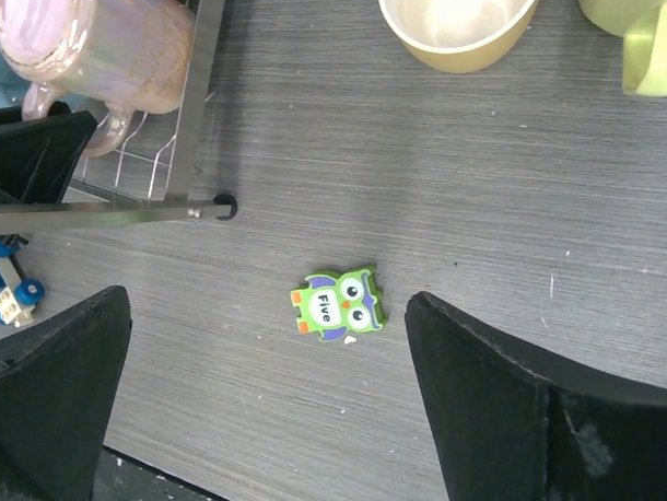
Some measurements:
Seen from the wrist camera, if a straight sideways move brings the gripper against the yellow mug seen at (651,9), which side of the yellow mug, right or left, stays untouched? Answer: right
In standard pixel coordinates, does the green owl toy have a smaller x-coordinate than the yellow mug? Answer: yes
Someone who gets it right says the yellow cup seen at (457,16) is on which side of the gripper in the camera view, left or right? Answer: right
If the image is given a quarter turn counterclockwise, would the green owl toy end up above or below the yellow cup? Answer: below
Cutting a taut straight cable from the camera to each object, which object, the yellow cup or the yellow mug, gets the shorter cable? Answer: the yellow mug
